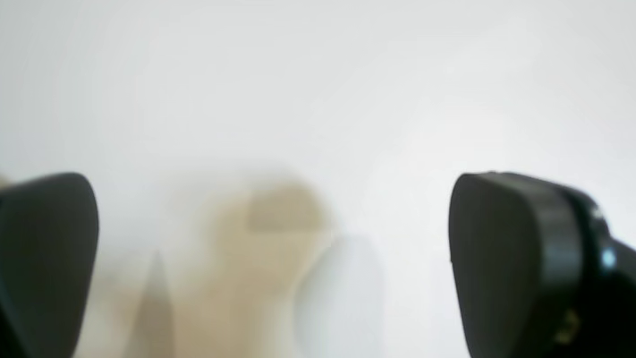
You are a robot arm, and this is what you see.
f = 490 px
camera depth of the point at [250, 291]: 16.9cm
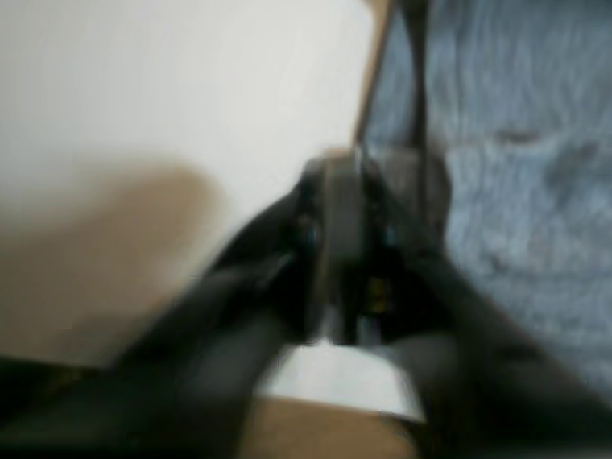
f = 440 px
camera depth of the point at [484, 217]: 16.3cm
